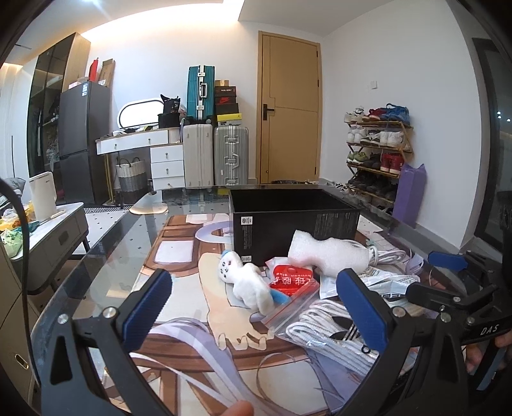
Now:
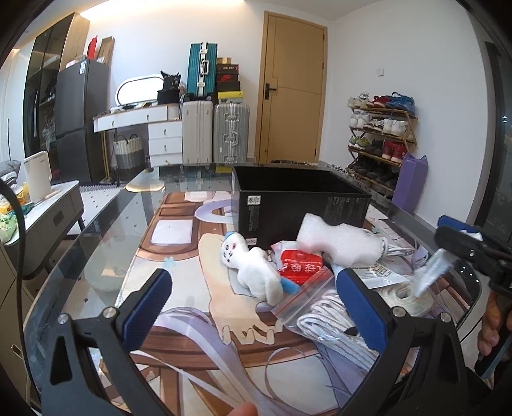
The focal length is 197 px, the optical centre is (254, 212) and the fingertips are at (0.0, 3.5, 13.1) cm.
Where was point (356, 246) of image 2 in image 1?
[344, 258]
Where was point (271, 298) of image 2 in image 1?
[263, 308]
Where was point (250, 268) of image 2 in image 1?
[243, 282]
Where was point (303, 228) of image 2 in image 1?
[293, 245]
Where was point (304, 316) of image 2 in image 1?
[293, 324]
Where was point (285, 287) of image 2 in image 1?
[276, 298]
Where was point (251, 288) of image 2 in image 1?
[244, 300]
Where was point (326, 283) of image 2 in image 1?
[314, 294]
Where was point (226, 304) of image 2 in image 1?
[223, 315]
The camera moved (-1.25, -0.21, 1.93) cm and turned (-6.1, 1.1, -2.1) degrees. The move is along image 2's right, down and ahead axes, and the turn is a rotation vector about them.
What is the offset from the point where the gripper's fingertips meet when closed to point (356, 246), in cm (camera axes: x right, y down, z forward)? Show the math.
Same point in image 1: (344, 258)
Lens distortion: too large to triangulate
Depth ≈ 17.8 cm
Right of the camera ≈ 10.3 cm
Down from the camera ≈ 3.4 cm
From the fingertips = (right, down, depth) − fingertips = (10.3, 3.4, 17.8) − (0.0, 3.5, 13.1) = (10.3, -0.1, 4.7) cm
Would the fingertips close on that exact spot? no
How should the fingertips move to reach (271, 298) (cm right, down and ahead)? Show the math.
Same point in image 1: (263, 308)
Lens distortion: too large to triangulate
Depth ≈ 14.9 cm
Right of the camera ≈ 1.4 cm
Down from the camera ≈ 7.0 cm
From the fingertips = (right, down, depth) − fingertips = (1.4, 7.0, 14.9) − (0.0, 3.5, 13.1) = (1.4, 3.5, 1.8) cm
Would the fingertips close on that exact spot? no
